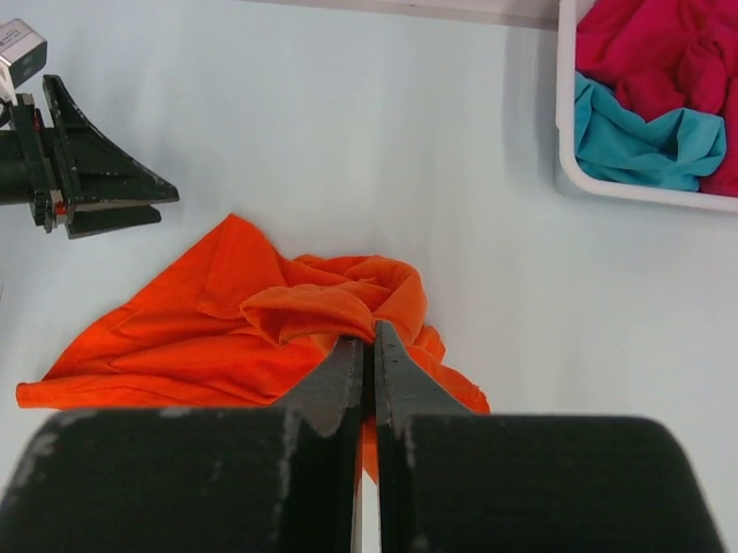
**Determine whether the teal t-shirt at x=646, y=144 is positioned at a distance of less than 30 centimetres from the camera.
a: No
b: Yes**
a

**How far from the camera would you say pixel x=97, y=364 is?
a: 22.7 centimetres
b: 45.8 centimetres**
b

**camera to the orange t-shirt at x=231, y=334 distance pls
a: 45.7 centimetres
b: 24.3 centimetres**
a

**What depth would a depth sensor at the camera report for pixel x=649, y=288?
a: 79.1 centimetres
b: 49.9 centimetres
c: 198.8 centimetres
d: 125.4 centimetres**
b

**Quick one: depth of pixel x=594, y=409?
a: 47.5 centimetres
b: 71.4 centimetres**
a

